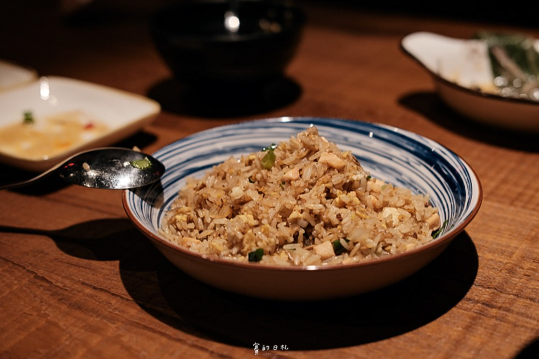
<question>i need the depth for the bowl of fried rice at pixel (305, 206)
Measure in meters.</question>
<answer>approximately 0.469 m</answer>
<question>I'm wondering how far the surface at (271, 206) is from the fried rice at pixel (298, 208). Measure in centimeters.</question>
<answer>approximately 1.5 cm</answer>
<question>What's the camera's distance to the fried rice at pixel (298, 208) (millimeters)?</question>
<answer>approximately 472 mm</answer>
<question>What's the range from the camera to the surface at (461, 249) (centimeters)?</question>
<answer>approximately 51.2 cm</answer>
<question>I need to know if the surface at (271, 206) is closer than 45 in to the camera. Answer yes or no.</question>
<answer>yes</answer>
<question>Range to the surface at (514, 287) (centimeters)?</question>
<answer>approximately 47.6 cm</answer>
